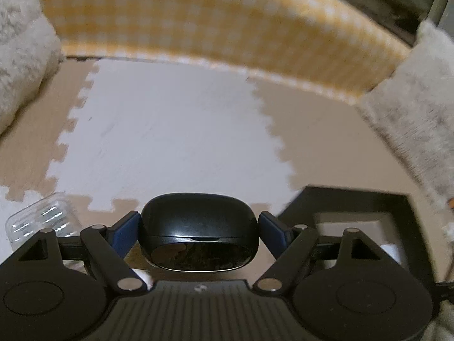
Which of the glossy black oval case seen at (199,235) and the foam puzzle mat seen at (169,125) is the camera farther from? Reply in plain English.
Of the glossy black oval case seen at (199,235) and the foam puzzle mat seen at (169,125), the one farther from the camera is the foam puzzle mat.

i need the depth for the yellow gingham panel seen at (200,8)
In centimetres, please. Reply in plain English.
The z-distance from the camera to the yellow gingham panel seen at (200,8) is 32.5 cm.

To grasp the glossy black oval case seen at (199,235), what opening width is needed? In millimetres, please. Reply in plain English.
The real width of the glossy black oval case seen at (199,235) is roughly 69 mm.

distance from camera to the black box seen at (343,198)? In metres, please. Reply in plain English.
Along the camera's viewing axis, the black box seen at (343,198) is 0.215 m out.

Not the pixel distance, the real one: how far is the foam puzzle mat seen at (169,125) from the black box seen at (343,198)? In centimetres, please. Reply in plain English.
The foam puzzle mat seen at (169,125) and the black box seen at (343,198) sit about 22.9 cm from each other.

